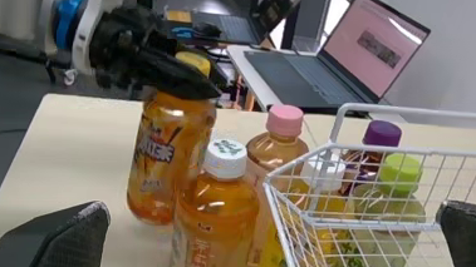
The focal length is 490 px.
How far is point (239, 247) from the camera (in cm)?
39.0
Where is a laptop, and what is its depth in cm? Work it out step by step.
Position in the image: (376, 40)
Opposite edges: (284, 93), (415, 21)
Apparent size = sqrt((415 - 284)^2 + (93 - 21)^2) = 149 px
Actual size: about 33.9 cm
Depth = focal length * actual size / apparent size = 490 * 33.9 / 149 = 111.5 cm
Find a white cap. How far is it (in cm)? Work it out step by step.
Position in the image: (225, 162)
Opposite edges: (204, 156), (247, 162)
Apparent size = sqrt((247 - 204)^2 + (162 - 156)^2) = 43 px
Actual size: about 3.2 cm
Depth = focal length * actual size / apparent size = 490 * 3.2 / 43 = 36.5 cm
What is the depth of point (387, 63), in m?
1.078
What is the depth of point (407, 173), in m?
0.401
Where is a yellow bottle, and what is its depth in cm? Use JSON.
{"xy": [314, 191], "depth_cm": 34.5}
